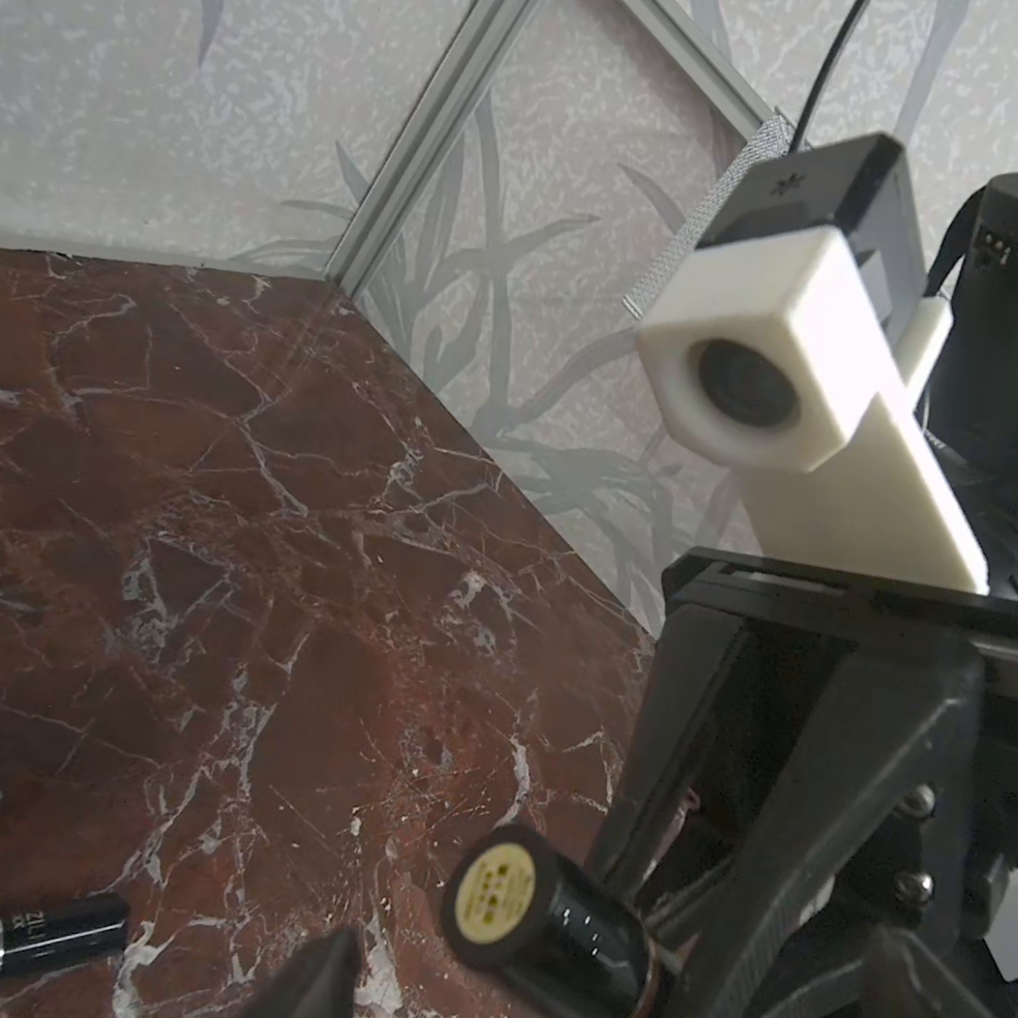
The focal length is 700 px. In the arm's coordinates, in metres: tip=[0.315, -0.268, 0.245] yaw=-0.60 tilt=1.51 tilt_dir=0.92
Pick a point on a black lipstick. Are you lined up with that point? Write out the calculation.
Black lipstick: pixel (547, 921)
Spot straight below the gripper: (597, 976)
Error right in the image ≈ -0.013 m
Error up in the image ≈ 0.001 m
Image right, in the arm's axes = (cos(yaw), sin(yaw)) = (cos(-0.60), sin(-0.60)) = (0.825, -0.565)
Image up, in the arm's axes = (-sin(yaw), cos(yaw)) = (0.565, 0.825)
Move = error right × image right + error up × image up = -0.013 × (0.825, -0.565) + 0.001 × (0.565, 0.825) = (-0.010, 0.008) m
Target = tip + move = (0.315, -0.268) + (-0.010, 0.008) = (0.305, -0.260) m
Distance to move = √((-0.010)² + 0.008²) = 0.013 m
Lined up (within 0.02 m)? 0.013 < 0.02, so yes
